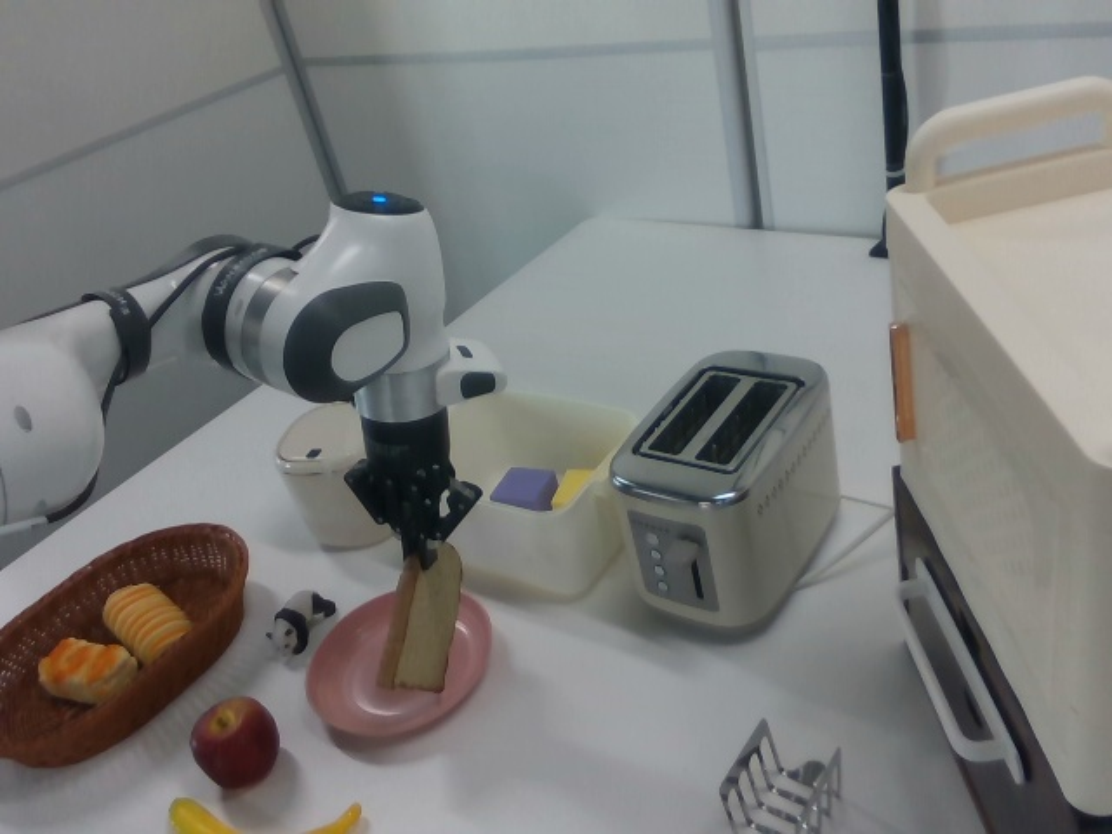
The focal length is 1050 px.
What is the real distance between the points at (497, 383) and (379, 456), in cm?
11.9
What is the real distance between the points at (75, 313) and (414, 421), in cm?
28.2
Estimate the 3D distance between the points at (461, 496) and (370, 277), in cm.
23.7
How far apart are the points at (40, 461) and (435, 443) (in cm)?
36.8
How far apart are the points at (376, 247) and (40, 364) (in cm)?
26.0
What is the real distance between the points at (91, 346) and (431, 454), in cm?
29.5
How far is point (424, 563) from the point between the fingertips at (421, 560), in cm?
1.7
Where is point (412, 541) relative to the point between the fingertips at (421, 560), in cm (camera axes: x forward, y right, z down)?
-1.0, -0.7, -1.9
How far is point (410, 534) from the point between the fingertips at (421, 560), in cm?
3.2
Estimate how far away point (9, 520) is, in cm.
59.4
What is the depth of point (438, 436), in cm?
90.6
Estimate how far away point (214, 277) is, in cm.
78.6
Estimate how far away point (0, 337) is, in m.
0.626
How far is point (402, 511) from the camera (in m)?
0.965
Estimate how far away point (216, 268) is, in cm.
79.1
